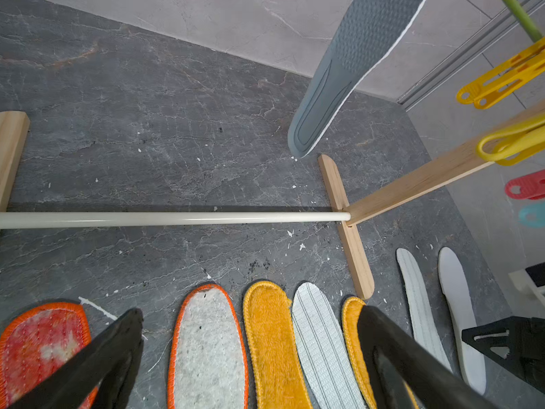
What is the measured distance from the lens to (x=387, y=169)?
523mm

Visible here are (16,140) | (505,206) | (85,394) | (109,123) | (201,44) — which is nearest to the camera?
(85,394)

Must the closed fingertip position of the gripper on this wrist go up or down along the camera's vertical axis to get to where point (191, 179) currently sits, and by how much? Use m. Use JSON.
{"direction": "up", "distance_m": 0.078}

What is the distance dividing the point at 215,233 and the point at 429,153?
27.63 inches

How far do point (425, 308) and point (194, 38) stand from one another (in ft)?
1.934

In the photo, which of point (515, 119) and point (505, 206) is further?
point (505, 206)

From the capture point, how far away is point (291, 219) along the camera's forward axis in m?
0.315

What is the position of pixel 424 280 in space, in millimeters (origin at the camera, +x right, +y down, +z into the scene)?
(265, 125, 435)

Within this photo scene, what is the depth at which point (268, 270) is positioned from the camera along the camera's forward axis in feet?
0.962

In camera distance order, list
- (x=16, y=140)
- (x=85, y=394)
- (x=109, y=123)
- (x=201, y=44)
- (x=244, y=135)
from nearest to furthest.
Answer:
(x=85, y=394)
(x=16, y=140)
(x=109, y=123)
(x=244, y=135)
(x=201, y=44)

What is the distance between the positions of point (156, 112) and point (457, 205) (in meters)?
0.758

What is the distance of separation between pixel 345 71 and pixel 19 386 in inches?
15.90

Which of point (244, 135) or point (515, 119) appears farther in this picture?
point (244, 135)

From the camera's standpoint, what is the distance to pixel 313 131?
1.134 feet

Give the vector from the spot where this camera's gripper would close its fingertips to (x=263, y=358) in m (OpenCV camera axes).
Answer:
(-0.001, 0.100, 0.143)

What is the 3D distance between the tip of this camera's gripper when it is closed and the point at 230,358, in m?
0.164

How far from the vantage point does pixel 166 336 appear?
21.5 cm

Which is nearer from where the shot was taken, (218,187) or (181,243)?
(181,243)

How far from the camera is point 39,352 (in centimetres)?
16.5

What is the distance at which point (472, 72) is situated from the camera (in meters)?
0.623

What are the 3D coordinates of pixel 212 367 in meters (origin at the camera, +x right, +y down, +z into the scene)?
(-0.058, 0.143, 0.217)

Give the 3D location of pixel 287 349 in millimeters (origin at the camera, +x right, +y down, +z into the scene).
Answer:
(15, 147, 257)

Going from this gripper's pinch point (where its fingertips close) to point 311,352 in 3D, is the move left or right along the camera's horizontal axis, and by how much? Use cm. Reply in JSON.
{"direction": "right", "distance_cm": 5.3}

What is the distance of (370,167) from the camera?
49.5cm

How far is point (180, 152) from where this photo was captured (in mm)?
293

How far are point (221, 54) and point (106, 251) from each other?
365 millimetres

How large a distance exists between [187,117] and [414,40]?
0.563 meters
